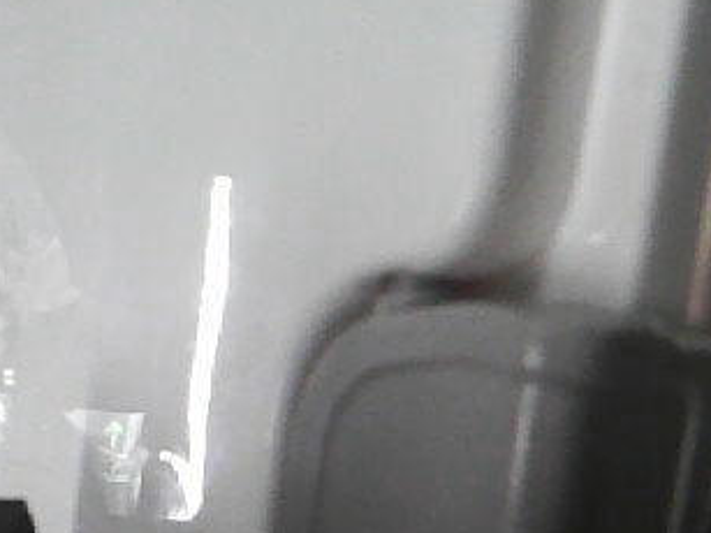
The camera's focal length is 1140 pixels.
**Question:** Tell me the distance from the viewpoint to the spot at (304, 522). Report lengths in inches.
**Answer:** 3.9 inches

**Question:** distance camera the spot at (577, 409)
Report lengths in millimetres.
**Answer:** 81 millimetres

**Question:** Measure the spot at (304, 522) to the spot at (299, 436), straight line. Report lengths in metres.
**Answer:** 0.007 metres

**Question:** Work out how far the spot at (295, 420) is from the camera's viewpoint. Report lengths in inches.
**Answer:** 4.0 inches

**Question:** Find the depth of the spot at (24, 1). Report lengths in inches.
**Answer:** 5.6 inches

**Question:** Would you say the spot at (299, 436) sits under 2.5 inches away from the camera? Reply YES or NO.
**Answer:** NO

